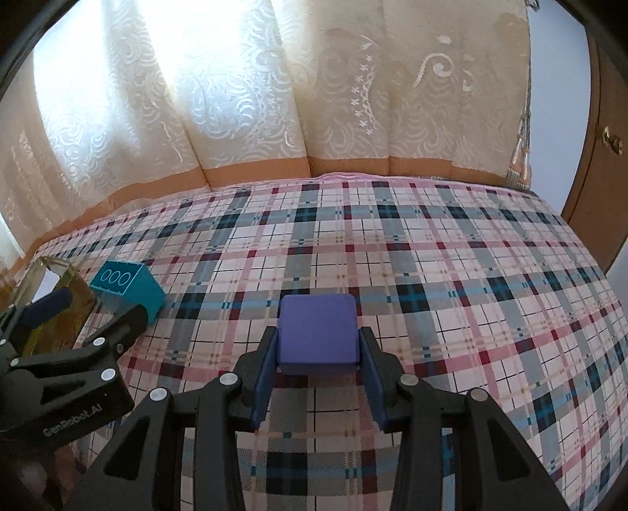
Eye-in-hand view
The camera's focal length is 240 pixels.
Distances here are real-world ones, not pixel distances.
d(point 160,116, point 450,193)	37.6cm
point 406,116 camera distance	22.8cm
measured distance point 240,118 to point 406,116	19.4cm
range to point 175,204	28.8cm
point 175,204 to point 273,153 straight line	15.5cm
